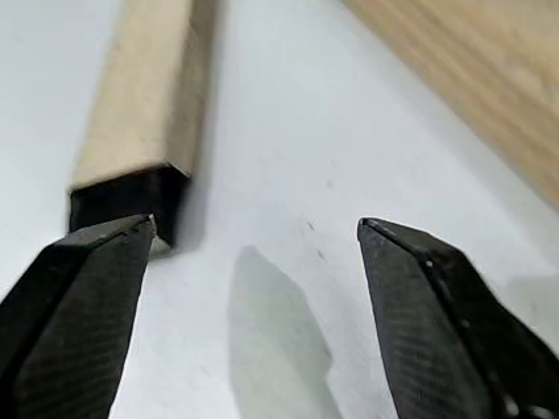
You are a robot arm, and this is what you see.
[request] Which is the more distant of the surface at (241, 200) and the surface at (510, 38)?
[reply] the surface at (241, 200)
[request] Depth estimate for the surface at (322, 24), please.
[reply] roughly 6.4 inches
[request] Report the depth value at the surface at (371, 139).
[reply] roughly 5.3 inches
